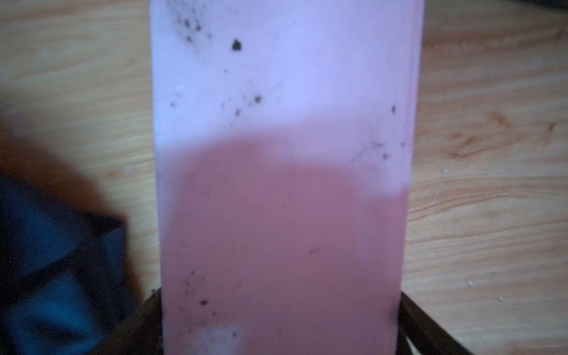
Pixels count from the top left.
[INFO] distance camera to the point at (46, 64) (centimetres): 18
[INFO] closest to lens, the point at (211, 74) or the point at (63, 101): point at (211, 74)
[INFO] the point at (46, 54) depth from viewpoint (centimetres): 18
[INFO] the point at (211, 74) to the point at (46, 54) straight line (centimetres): 24
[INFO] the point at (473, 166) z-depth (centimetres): 16
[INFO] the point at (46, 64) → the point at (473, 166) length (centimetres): 38
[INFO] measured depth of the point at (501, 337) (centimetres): 16
